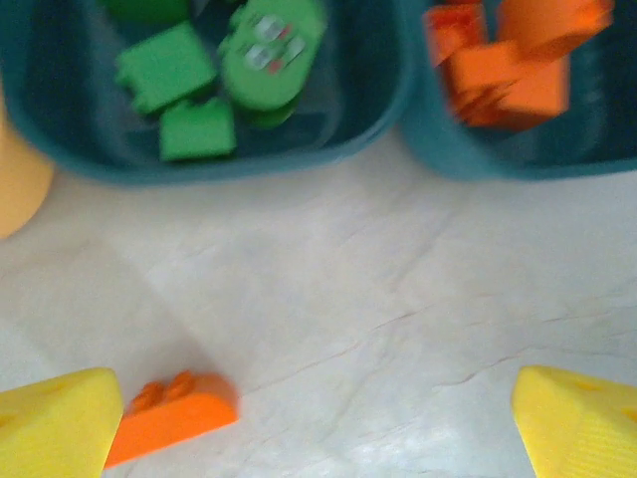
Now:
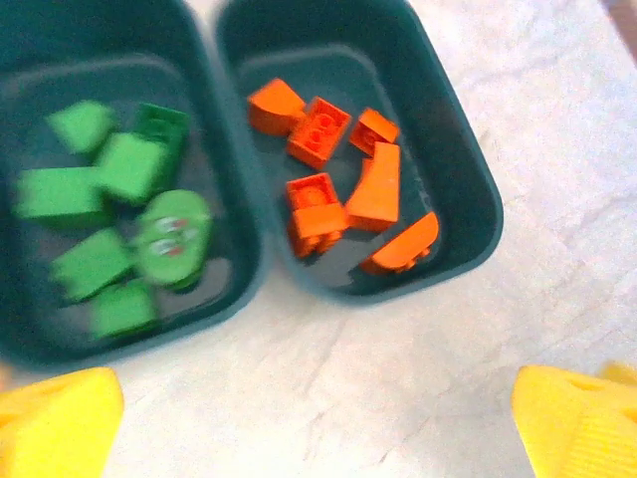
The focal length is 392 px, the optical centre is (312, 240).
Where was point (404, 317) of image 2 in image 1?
[527, 222]
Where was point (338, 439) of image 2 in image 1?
[423, 345]
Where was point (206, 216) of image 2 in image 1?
[319, 28]
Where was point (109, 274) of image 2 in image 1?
[185, 84]
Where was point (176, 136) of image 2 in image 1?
out of view
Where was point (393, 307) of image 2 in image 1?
[517, 207]
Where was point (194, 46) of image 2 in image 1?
out of view
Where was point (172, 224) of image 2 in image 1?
[276, 28]
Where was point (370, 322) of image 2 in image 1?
[486, 219]
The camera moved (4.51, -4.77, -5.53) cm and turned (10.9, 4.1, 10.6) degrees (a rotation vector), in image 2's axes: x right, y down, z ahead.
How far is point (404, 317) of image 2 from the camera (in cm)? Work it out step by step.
Same point in image 1: (527, 222)
Lens distortion: small
With the camera's turn undone = (527, 222) rotated by (-10.9, -4.1, -10.6) degrees = (492, 260)
Disparity in x = 492 − 404 = 88 px
Pixels from centre = 492 − 312 = 180 px
Depth = (focal length × move right − pixels from centre × move ahead) / disparity = (392 × 4.51 − 180 × (-5.53)) / 88 = (1767.92 − (-995.4)) / 88 = 2763.32 / 88 = 31.4 cm
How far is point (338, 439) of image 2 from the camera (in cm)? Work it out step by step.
Same point in image 1: (423, 345)
Lens distortion: small
With the camera's turn undone = (423, 345) rotated by (-10.9, -4.1, -10.6) degrees = (425, 405)
Disparity in x = 425 − 338 = 87 px
Pixels from centre = 425 − 312 = 113 px
Depth = (focal length × move right − pixels from centre × move ahead) / disparity = (392 × 4.51 − 113 × (-5.53)) / 87 = (1767.92 − (-624.89)) / 87 = 2392.81 / 87 = 27.5 cm
